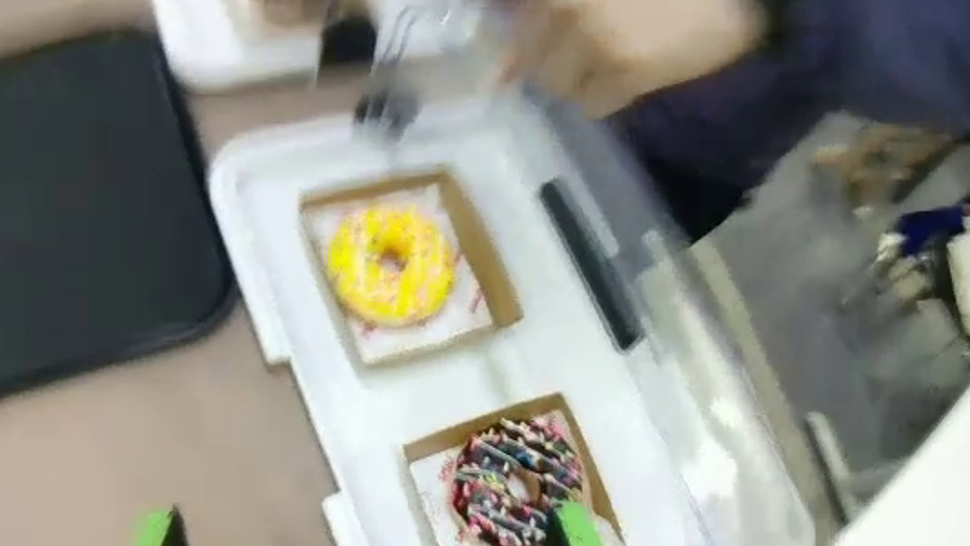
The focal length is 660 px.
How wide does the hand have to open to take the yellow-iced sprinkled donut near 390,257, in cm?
9.1 centimeters
